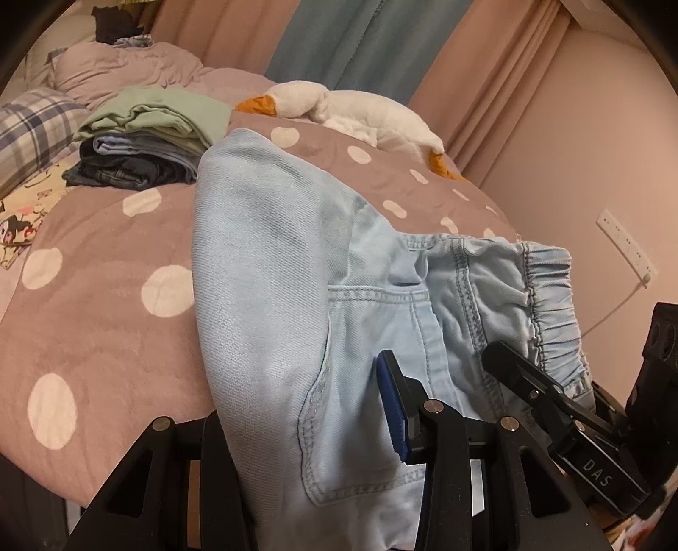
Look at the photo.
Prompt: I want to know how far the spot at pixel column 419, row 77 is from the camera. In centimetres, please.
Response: 101.6 cm

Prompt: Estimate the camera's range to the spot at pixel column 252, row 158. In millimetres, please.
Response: 91 mm

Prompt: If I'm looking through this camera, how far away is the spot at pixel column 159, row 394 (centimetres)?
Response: 16.8 cm

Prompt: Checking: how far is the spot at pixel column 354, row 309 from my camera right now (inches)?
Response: 5.0 in

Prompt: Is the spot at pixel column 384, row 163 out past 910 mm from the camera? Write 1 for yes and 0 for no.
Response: 0

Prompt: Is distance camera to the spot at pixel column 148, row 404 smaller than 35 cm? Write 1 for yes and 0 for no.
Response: 1

